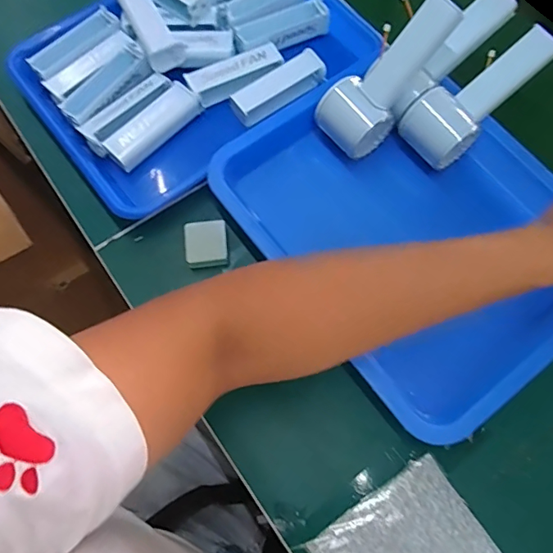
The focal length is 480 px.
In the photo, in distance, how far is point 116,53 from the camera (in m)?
0.503

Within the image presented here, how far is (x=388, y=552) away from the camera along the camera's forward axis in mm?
365

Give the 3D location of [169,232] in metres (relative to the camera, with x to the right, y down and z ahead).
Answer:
(-0.103, -0.043, 0.463)

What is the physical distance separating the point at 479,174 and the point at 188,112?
0.985 feet

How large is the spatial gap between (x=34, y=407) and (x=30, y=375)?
0.045 ft

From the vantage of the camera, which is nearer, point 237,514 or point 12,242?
point 12,242

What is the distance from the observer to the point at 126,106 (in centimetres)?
47.8

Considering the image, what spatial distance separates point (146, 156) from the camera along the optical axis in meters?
0.483

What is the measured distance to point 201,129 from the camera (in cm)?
50.3

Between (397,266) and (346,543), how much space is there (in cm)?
23.0

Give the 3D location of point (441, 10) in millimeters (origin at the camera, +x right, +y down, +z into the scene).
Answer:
(140, -224, 402)

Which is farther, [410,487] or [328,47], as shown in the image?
[328,47]

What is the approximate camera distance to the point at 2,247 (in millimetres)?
468

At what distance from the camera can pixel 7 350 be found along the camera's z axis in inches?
7.78

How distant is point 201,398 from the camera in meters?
0.278

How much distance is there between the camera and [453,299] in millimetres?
296

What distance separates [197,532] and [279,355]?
285 millimetres

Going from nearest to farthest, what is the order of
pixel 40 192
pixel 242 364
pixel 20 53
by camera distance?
pixel 242 364, pixel 20 53, pixel 40 192

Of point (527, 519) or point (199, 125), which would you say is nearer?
point (527, 519)

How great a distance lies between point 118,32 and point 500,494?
1.883 ft

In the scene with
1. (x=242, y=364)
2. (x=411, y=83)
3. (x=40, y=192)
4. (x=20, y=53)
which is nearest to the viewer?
(x=242, y=364)

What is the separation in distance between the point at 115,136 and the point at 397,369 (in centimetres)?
34.8

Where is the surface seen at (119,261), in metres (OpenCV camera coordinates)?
(-0.149, -0.014, 0.456)
